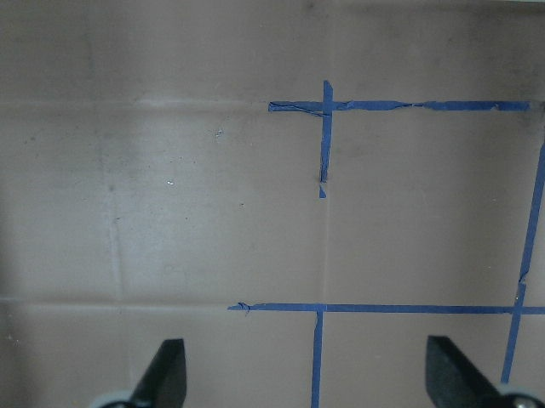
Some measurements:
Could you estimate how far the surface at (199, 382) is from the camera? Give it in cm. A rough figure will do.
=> Around 52 cm
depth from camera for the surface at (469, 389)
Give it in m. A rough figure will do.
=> Around 0.11 m
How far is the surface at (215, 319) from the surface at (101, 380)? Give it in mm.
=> Around 181 mm
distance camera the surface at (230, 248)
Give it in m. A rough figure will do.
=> Around 0.47 m
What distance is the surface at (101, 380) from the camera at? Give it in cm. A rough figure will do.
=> Around 52 cm
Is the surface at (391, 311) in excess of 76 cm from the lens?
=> Nope
